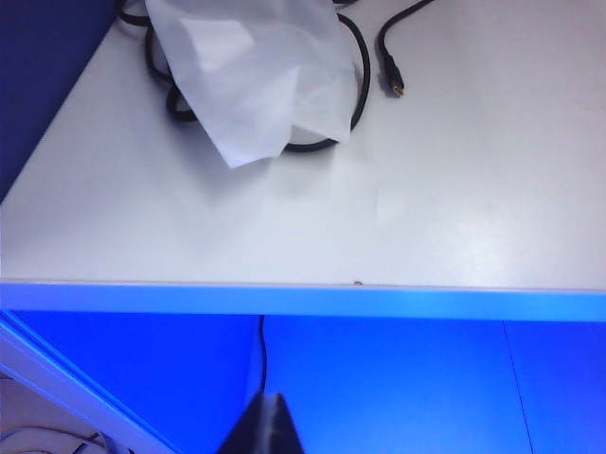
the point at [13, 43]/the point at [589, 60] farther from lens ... the point at [589, 60]
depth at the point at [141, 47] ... 0.292 meters
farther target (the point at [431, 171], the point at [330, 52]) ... the point at [330, 52]
